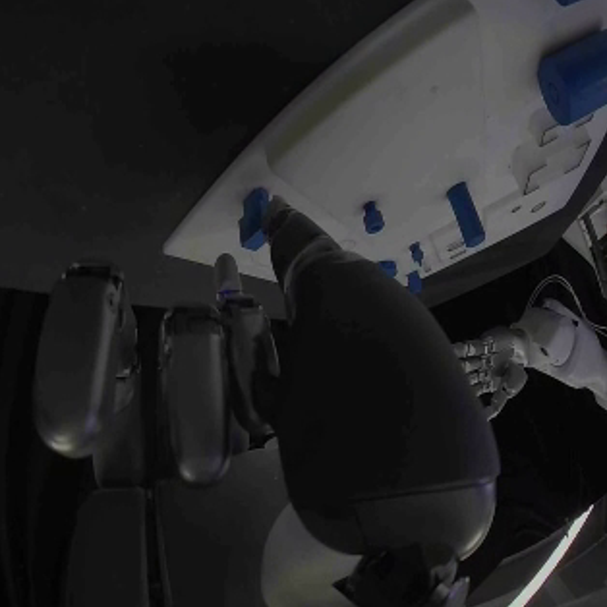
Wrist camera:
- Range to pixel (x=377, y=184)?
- 6.1in
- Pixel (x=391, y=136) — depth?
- 4.8in
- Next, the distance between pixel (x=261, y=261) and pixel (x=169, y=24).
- 7.2in
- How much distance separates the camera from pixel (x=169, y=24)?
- 2.7in
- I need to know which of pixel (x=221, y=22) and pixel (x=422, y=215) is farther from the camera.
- Pixel (x=422, y=215)
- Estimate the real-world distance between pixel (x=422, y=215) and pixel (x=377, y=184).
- 2.7in
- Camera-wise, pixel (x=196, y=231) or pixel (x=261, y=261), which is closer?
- Pixel (x=196, y=231)
